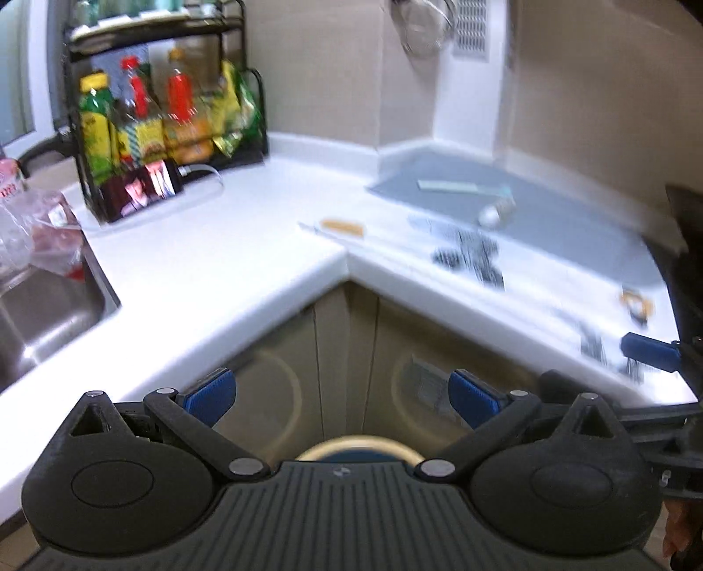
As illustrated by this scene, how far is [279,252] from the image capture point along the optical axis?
0.385 metres

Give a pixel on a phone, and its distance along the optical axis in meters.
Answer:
(141, 187), 0.490 meters

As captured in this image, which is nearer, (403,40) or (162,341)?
(162,341)

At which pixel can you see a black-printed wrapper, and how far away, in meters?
(470,257), 0.350 meters

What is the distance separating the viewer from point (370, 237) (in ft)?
1.249

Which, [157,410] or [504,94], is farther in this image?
[504,94]

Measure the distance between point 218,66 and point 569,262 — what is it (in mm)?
860

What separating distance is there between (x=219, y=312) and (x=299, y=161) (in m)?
0.472

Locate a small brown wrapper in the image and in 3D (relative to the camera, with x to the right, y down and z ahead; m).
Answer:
(342, 226), at (-0.005, -0.080, 0.399)

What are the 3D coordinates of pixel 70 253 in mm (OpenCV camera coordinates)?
(-485, -67, 418)

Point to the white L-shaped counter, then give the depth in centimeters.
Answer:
(246,264), 36.7 centimeters

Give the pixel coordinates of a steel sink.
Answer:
(44, 316)

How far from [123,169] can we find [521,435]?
25.58 inches

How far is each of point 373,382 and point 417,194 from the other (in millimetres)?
319

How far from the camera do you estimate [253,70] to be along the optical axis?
575 mm

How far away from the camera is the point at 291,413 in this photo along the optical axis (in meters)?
0.467

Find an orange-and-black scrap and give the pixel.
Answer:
(636,304)

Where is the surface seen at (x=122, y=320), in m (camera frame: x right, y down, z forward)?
(-0.237, 0.031, 0.285)

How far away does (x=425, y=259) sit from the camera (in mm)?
348

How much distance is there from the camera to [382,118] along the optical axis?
520 mm

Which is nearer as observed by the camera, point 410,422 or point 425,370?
point 425,370

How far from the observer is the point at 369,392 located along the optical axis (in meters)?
0.549

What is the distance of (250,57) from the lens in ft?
1.934
